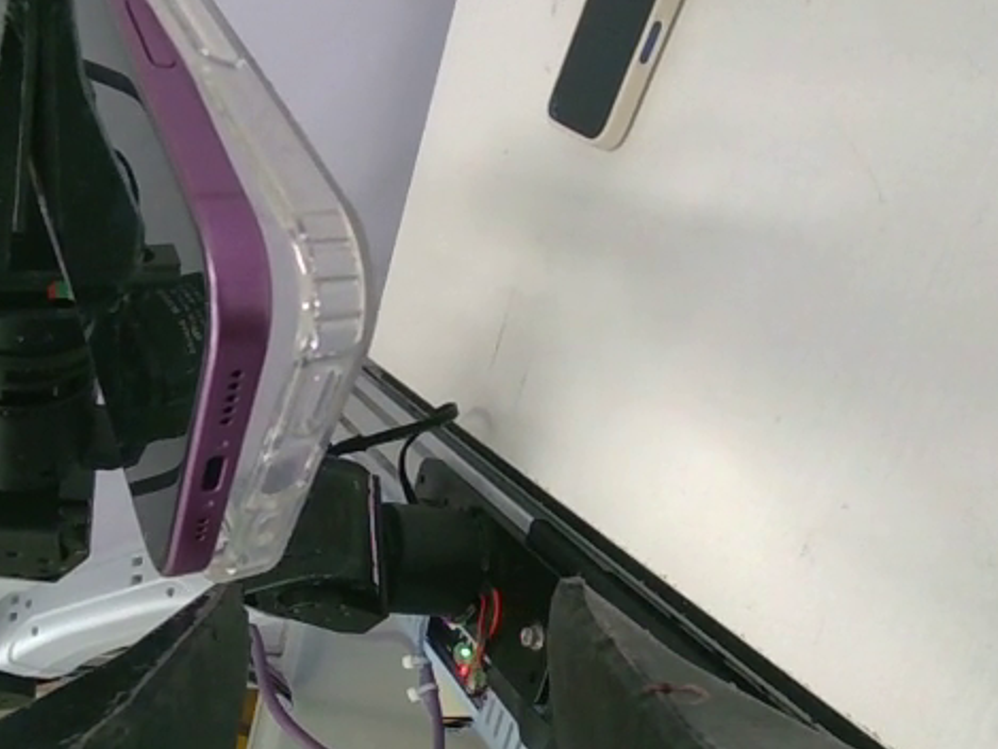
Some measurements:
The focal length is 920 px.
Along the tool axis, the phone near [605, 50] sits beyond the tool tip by 0.394 m.
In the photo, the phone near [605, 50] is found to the right of the gripper.
